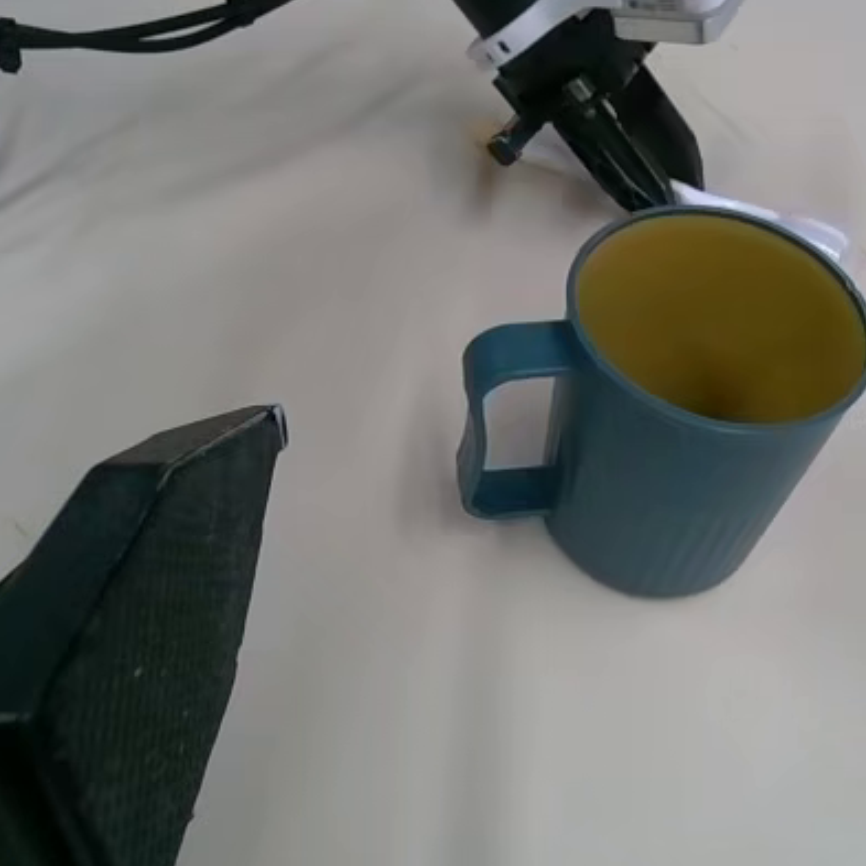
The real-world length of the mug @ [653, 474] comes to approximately eleven centimetres.
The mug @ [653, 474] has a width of eight centimetres.
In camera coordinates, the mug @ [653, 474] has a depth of twenty-two centimetres.
